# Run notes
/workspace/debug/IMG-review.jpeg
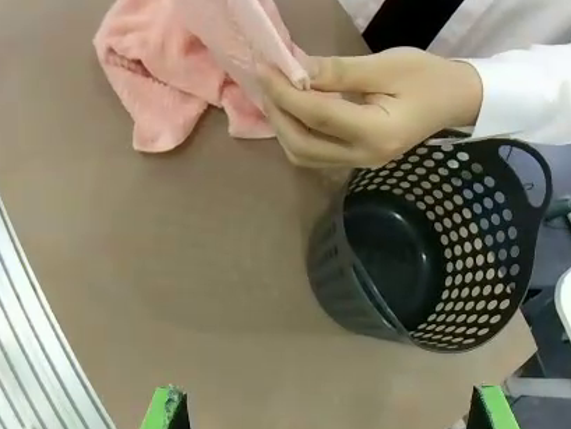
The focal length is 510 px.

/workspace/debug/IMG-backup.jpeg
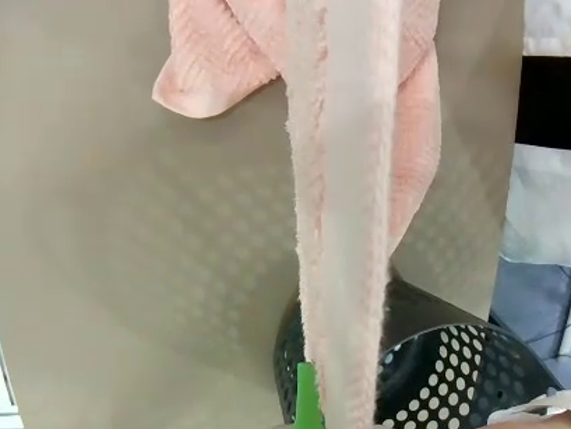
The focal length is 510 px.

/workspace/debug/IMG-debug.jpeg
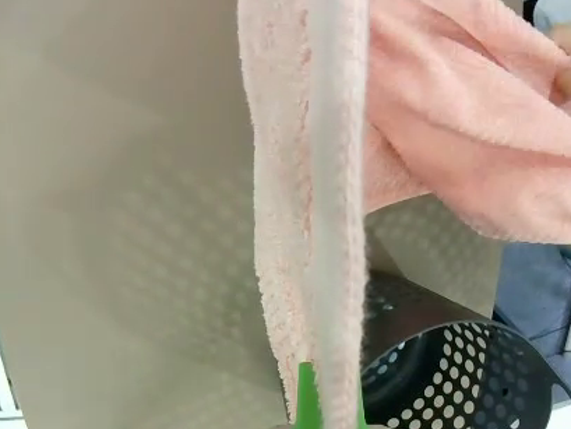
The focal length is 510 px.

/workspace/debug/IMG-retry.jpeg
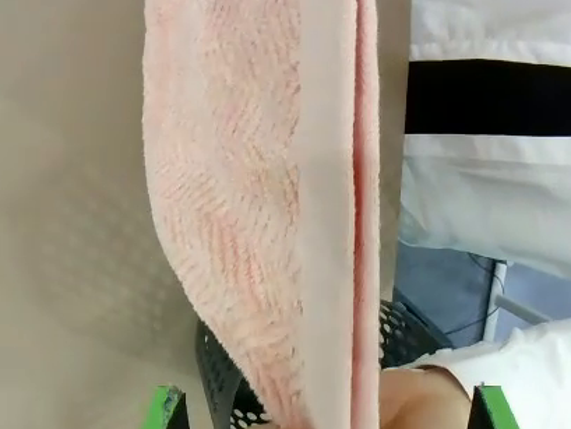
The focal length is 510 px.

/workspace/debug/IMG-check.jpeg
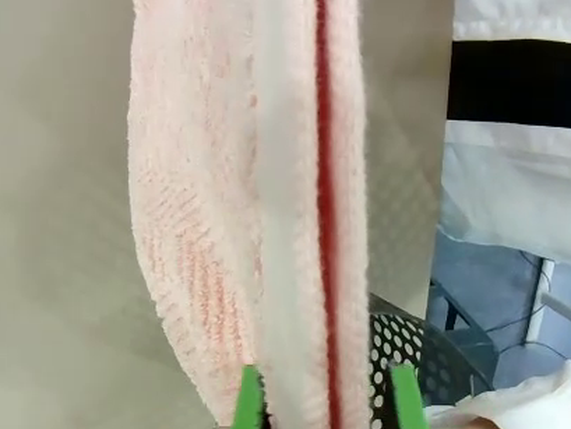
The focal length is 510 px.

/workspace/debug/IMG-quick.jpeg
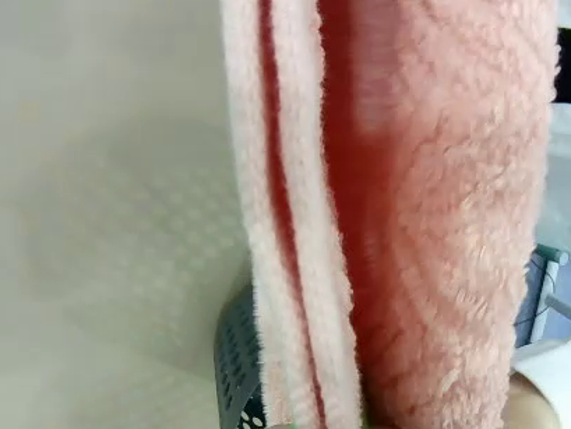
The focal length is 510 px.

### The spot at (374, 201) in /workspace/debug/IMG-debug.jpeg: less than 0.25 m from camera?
No

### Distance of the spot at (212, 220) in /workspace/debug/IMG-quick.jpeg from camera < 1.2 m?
Yes

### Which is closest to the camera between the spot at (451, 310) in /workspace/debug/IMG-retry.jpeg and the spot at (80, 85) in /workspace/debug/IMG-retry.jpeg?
The spot at (80, 85) in /workspace/debug/IMG-retry.jpeg

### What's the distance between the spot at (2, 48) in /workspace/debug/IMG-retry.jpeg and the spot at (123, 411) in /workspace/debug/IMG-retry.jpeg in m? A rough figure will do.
About 0.46 m

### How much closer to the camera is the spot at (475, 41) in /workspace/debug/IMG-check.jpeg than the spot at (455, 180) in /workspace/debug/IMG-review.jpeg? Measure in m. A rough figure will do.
0.08 m

